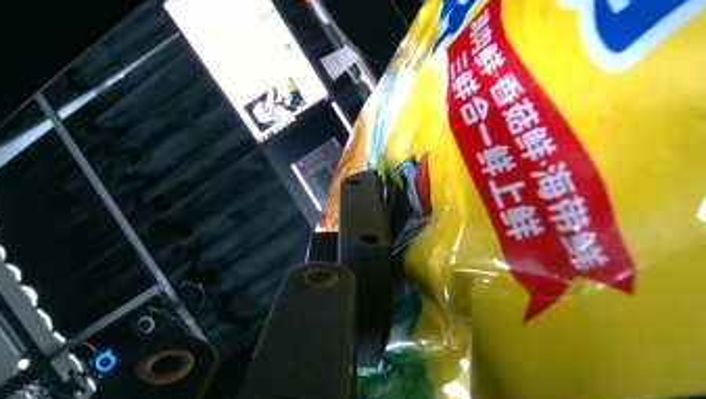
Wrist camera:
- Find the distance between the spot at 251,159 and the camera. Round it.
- 11 feet
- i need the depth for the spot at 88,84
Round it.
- 12 feet
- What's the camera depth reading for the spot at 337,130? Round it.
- 9 feet
